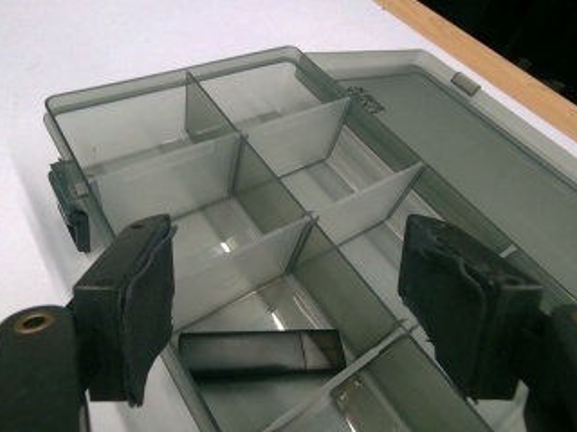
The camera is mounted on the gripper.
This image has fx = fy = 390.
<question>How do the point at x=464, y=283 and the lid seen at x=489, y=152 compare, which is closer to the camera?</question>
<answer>The point at x=464, y=283.</answer>
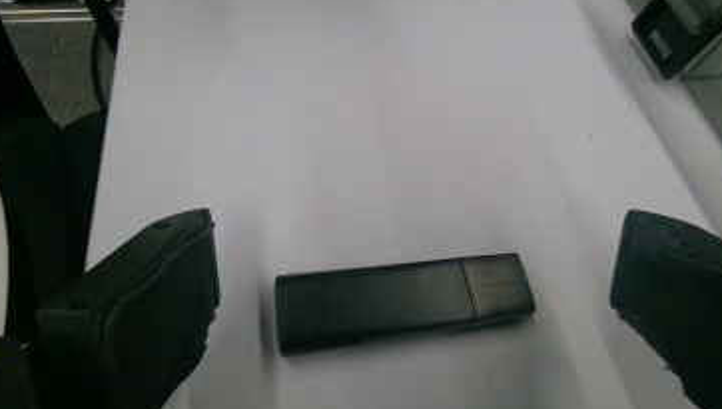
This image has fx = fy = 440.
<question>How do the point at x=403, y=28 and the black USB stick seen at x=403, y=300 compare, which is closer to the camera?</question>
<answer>The black USB stick seen at x=403, y=300.</answer>
